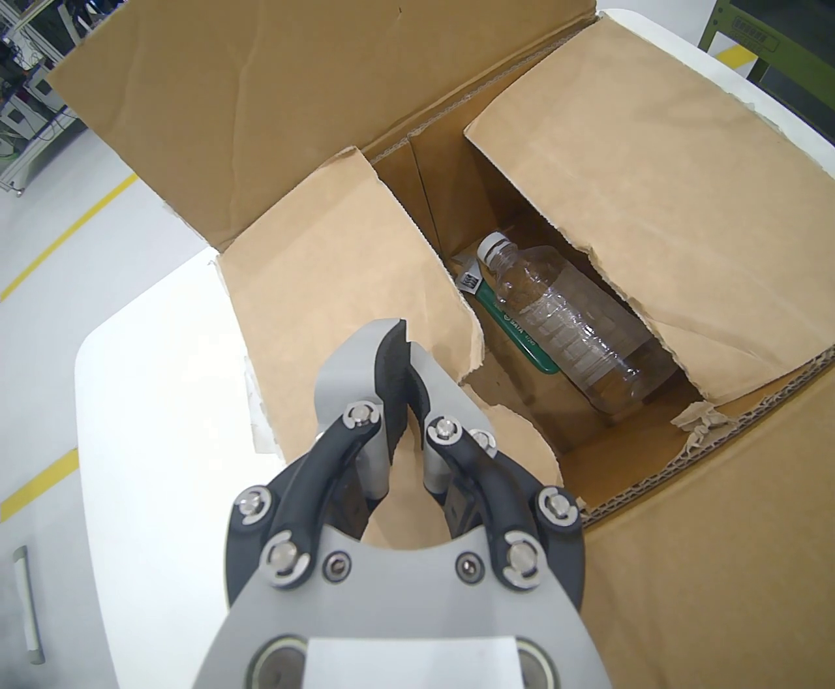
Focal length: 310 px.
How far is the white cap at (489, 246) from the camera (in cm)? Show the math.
Actual span: about 3.0 cm
Opposite edges: (478, 257), (503, 234)
Span in pixels = sqrt((503 - 478)^2 + (257 - 234)^2) = 34 px
Distance = focal length * actual span / span in pixels = 310 * 3.0 / 34 = 27.4 cm
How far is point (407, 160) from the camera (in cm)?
21.6
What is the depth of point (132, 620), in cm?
32.0
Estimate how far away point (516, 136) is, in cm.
18.4
